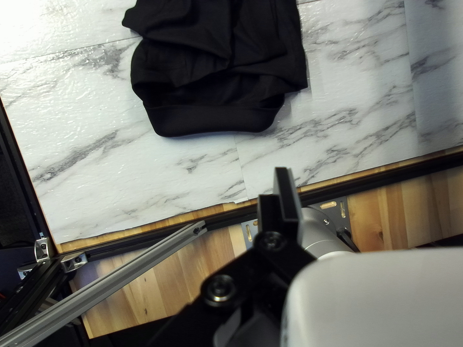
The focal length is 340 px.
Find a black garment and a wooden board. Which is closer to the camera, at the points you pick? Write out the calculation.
Black garment: at (218, 58), depth: about 47.9 cm
Wooden board: at (407, 213), depth: about 61.1 cm
Depths: 47.9 < 61.1
Answer: black garment
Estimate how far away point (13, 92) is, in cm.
47.0
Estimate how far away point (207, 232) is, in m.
0.56
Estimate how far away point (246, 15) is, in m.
0.49
